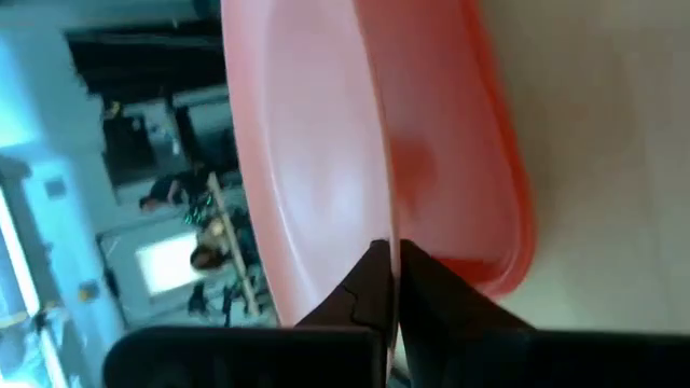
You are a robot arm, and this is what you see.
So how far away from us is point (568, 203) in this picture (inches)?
About 6.5 inches.

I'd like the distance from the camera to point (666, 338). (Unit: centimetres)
That's 3.4 centimetres.

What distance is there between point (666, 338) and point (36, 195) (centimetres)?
Straight line: 392.3 centimetres.

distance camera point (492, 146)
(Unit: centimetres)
Maybe 19.7 centimetres.

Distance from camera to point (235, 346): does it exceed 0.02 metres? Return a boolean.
True

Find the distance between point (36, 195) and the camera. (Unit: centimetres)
I'd say 291.4 centimetres.

